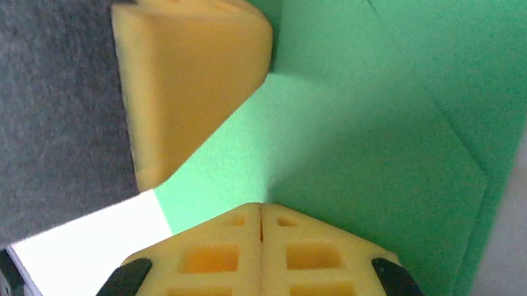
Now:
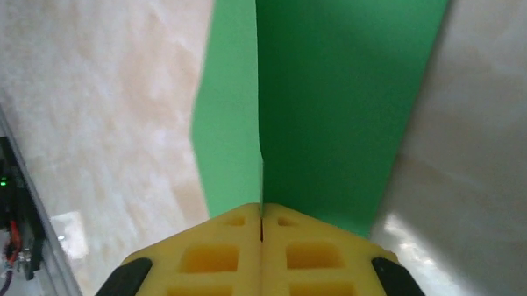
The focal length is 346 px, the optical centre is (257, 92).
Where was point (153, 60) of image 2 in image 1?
hidden
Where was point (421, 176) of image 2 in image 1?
[525, 191]
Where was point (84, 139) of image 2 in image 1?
hidden
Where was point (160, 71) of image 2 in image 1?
hidden
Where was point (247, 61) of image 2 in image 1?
hidden
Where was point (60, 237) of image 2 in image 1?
[37, 284]
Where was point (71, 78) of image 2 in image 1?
hidden
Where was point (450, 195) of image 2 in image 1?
out of view
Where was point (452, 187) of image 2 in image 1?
out of view
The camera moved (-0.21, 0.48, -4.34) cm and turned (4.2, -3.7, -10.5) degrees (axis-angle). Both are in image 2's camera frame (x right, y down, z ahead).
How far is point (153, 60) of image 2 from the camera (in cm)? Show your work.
In image 1: hidden, so can't triangulate
Estimated depth ~ 19.2 cm
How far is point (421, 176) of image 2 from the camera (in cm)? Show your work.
In image 1: (525, 191)
Lens distortion: small
Without the rotation = (525, 191) rotated by (-4.2, 3.7, 10.5) degrees = (544, 279)
Shift in x = 544 - 421 = 123 px
Pixels from centre = 544 - 257 = 287 px
Depth = (focal length * move right - pixels from centre * move ahead) / shift = (346 * (-0.21) - 287 * (-4.34)) / 123 = (-72.66 - (-1245.58)) / 123 = 1172.92 / 123 = 9.5 cm
